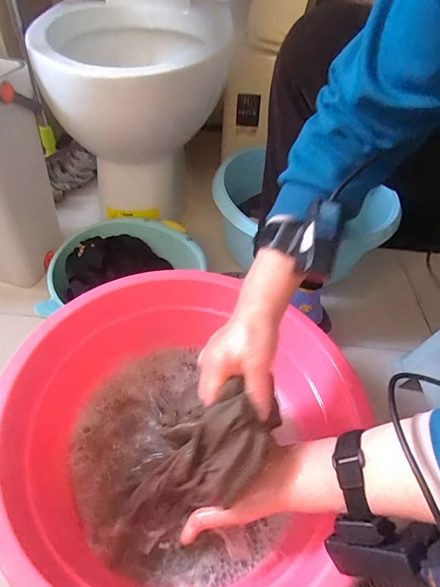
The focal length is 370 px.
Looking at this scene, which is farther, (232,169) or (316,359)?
(232,169)

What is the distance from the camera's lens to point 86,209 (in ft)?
3.16

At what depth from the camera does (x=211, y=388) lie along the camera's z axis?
347 millimetres

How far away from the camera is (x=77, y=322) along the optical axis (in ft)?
1.65

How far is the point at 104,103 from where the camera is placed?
524mm

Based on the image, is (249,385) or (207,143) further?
(207,143)

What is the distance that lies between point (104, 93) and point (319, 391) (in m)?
0.50

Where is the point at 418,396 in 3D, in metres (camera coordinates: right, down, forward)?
(0.331, 0.175, 0.673)

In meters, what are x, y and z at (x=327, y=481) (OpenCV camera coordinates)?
(0.088, 0.159, 0.329)

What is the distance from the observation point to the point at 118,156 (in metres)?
0.63

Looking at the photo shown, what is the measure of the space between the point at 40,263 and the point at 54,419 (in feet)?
1.58

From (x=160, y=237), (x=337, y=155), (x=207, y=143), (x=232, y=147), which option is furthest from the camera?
(x=207, y=143)

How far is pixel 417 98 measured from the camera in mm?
292

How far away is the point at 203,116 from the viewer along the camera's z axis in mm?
687

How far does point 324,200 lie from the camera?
1.100 feet

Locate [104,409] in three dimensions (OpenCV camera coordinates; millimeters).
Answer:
(-178, 174, 551)

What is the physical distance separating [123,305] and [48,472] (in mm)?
250

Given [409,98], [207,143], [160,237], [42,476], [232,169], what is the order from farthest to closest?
[207,143]
[232,169]
[160,237]
[42,476]
[409,98]

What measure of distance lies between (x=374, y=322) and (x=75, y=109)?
0.71 meters

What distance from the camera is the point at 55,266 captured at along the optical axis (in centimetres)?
67.5

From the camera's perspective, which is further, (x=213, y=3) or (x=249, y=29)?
(x=249, y=29)

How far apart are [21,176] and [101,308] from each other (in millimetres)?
389

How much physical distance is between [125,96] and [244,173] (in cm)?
43.1
